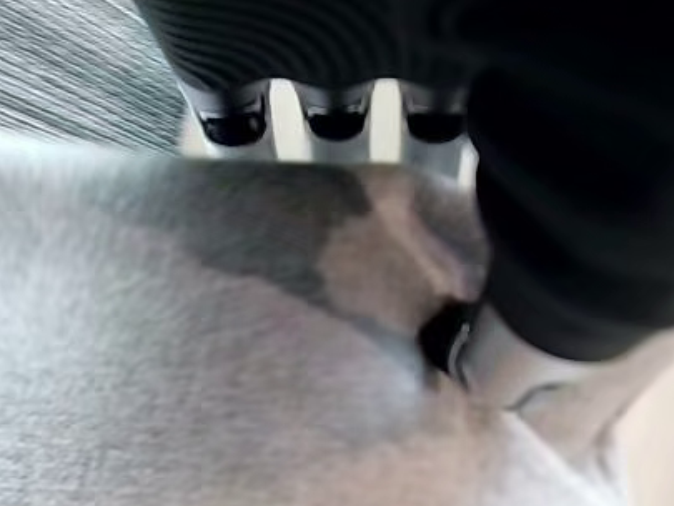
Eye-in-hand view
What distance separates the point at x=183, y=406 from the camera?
103 mm

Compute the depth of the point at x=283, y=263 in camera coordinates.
117 mm

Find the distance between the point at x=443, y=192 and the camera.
121 mm

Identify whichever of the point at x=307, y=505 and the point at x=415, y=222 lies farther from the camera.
the point at x=415, y=222

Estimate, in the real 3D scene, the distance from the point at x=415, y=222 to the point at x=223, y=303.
46 mm

